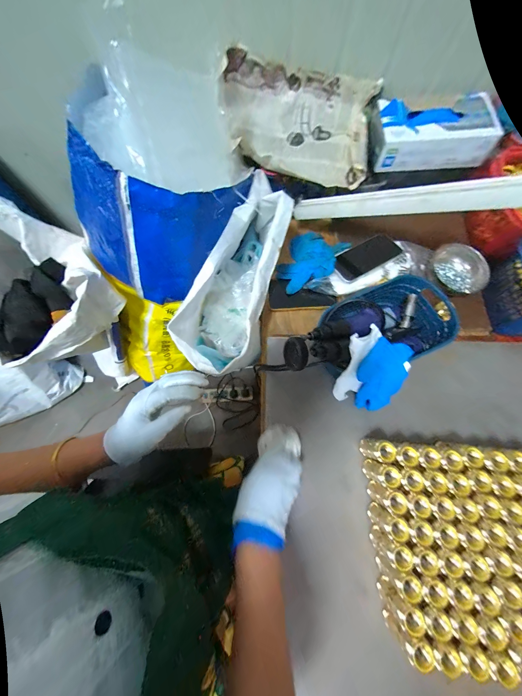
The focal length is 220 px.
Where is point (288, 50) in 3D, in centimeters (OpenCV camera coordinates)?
(5.4, -57.9, 43.8)

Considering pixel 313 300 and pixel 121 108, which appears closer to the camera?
pixel 121 108

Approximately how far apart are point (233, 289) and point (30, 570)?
42.0 centimetres

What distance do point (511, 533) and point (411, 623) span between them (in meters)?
0.179

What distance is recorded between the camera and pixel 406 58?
43.0cm

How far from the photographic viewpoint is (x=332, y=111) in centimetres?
49.9

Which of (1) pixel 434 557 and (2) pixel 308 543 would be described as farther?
(2) pixel 308 543

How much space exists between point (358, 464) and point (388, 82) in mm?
748

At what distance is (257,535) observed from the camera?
10.98 inches

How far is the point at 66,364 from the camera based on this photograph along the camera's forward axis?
3.100 feet

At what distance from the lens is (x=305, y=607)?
33.7 centimetres

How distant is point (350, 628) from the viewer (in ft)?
1.070

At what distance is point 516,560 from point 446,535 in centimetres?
9.0

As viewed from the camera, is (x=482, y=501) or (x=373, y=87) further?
(x=373, y=87)

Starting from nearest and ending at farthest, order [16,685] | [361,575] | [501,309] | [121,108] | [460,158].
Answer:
[16,685] → [121,108] → [361,575] → [501,309] → [460,158]

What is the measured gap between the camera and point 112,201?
13.74 inches

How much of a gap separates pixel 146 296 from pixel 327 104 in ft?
1.914

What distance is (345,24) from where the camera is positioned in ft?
1.309

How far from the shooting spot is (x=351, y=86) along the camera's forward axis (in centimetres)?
46.2

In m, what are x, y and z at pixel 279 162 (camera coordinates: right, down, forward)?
(0.040, -0.394, 0.478)

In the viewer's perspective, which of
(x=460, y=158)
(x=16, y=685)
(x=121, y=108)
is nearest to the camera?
(x=16, y=685)

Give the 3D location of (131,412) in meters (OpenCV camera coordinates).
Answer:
(-0.160, 0.079, 0.278)

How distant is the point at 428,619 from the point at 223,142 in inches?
30.99
